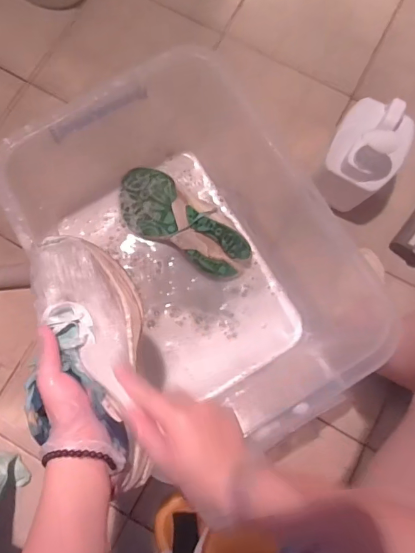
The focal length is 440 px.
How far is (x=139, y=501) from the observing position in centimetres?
77.1

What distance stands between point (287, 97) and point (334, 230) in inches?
11.24

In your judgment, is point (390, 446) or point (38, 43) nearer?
point (390, 446)

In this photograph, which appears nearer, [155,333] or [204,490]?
[204,490]

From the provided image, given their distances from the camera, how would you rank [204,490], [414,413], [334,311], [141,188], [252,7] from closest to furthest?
[204,490], [414,413], [141,188], [334,311], [252,7]

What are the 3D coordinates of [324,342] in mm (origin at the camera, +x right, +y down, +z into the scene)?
(197, 112, 809)

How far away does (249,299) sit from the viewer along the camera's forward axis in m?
0.769

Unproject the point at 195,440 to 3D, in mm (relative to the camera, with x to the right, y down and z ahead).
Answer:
(-13, 139, 387)

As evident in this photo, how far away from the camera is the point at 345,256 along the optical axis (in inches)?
33.83

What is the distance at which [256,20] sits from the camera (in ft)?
3.041

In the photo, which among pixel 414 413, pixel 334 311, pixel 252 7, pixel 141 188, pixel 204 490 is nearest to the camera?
pixel 204 490

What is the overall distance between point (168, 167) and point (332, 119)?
0.342m

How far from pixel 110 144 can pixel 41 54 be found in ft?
0.918

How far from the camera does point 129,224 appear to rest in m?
0.760

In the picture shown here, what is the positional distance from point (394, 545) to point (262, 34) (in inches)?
35.83

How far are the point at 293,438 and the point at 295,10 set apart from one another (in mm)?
861

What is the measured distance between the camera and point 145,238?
0.759m

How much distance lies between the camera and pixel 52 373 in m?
0.389

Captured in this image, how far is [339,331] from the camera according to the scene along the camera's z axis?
825mm

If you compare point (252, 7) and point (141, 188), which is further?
point (252, 7)

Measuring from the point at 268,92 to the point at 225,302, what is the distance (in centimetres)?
44.6

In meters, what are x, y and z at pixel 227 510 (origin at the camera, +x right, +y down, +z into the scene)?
(0.013, 0.190, 0.376)

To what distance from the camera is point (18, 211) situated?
20.26 inches
